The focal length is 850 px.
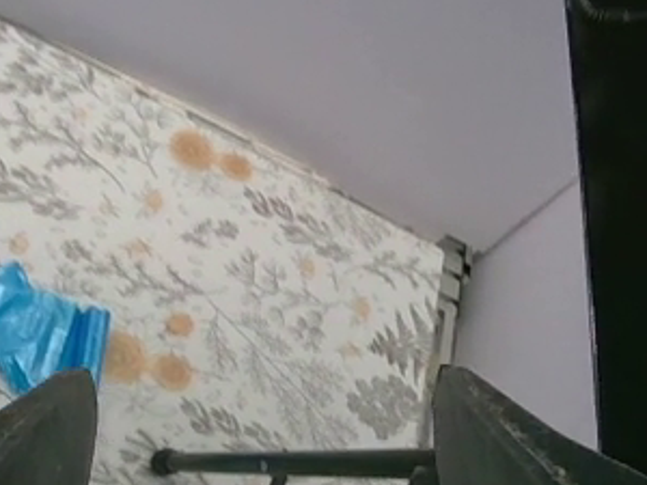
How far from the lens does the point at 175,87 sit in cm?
73.0

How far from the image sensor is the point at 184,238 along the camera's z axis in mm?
664

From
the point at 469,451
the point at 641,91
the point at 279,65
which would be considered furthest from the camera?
the point at 279,65

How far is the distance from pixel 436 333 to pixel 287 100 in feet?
0.789

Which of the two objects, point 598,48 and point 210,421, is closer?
point 598,48

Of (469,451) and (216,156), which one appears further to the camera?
(216,156)

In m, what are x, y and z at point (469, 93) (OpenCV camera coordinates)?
(0.115, -0.118, 0.687)

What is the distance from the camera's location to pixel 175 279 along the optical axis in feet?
2.108

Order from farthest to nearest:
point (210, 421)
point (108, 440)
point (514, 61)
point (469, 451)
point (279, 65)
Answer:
point (279, 65) > point (514, 61) > point (210, 421) > point (108, 440) > point (469, 451)

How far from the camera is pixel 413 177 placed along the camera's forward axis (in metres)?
0.766

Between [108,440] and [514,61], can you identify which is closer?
[108,440]

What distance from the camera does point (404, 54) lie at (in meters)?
0.669

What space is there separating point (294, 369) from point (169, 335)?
10.3 centimetres

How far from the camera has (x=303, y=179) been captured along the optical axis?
0.756 m

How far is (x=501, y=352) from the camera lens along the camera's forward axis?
70.7 centimetres

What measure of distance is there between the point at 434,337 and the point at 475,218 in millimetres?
122

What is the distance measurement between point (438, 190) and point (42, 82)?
35.3 centimetres

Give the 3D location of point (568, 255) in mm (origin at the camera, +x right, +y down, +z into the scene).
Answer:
(194, 11, 688)

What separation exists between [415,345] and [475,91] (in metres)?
0.215

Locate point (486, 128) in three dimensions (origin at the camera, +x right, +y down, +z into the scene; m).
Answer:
(0.133, -0.093, 0.710)

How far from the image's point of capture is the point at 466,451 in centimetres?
12.6

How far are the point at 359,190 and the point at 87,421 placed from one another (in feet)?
2.124

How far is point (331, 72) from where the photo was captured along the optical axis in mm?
693
